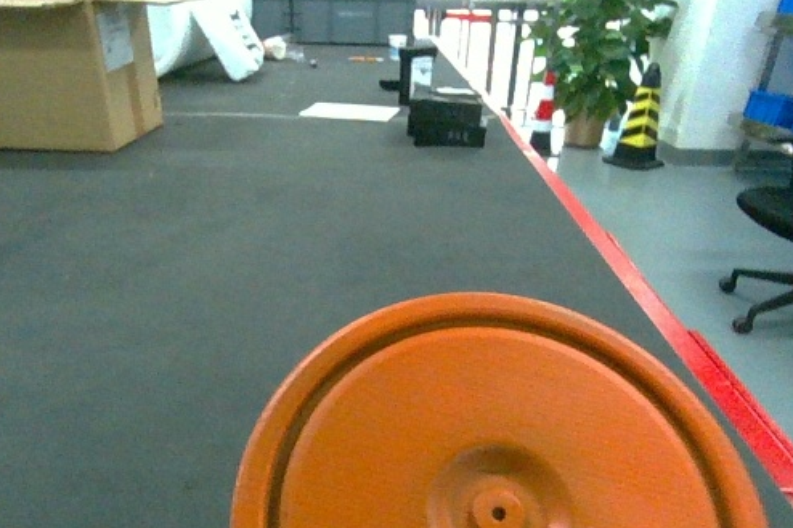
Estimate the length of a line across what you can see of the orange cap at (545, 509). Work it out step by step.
True size ≈ 5.3 cm
Opposite edges: (233, 509), (760, 509)
Apparent size = 760 - 233 = 527 px
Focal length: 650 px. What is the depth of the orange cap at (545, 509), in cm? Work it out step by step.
Depth = focal length * true size / apparent size = 650 * 5.3 / 527 = 6.5 cm
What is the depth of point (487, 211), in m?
0.937
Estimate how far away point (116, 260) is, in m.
0.765
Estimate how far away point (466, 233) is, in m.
0.861
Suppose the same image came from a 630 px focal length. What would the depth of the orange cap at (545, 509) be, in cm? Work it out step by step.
Depth = focal length * true size / apparent size = 630 * 5.3 / 527 = 6.3 cm
